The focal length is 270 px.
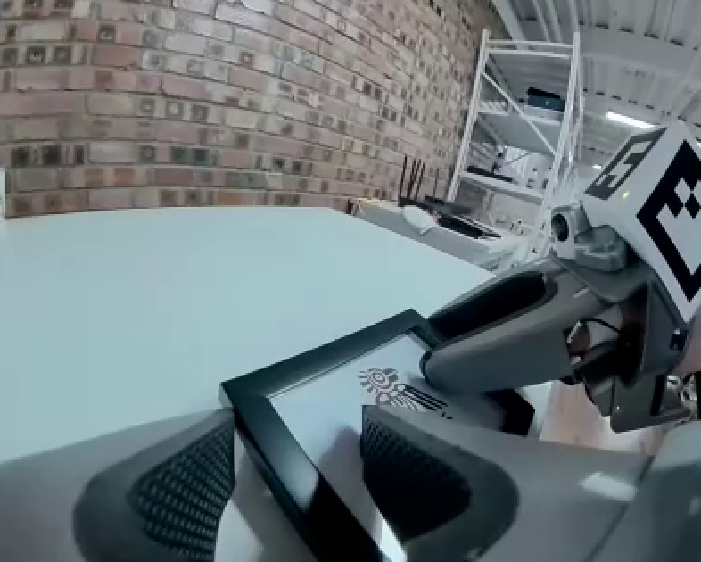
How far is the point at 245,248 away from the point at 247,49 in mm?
704

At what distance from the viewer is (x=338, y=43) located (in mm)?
803

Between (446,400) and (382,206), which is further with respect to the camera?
(382,206)

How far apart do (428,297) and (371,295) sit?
8.1 cm

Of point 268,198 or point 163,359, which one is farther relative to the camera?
point 268,198

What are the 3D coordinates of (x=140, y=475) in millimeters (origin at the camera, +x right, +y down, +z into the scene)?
(-43, 42, 39)

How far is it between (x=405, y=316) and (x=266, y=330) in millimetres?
102

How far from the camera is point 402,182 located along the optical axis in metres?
1.421

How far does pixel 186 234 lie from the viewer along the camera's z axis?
0.337 m

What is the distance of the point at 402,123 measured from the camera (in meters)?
1.248

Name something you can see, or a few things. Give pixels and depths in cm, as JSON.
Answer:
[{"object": "white shelf rack", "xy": [516, 132], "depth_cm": 183.8}, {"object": "rail", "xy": [291, 464], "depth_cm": 9.3}]

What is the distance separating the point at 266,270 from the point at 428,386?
0.208 metres

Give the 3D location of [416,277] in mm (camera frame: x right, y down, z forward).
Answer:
(94, -5, 386)

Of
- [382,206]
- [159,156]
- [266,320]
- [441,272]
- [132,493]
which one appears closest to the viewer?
[132,493]

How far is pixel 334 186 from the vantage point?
1094mm

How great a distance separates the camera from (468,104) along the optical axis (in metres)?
1.686

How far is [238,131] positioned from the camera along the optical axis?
0.705 meters

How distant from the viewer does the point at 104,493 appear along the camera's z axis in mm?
31
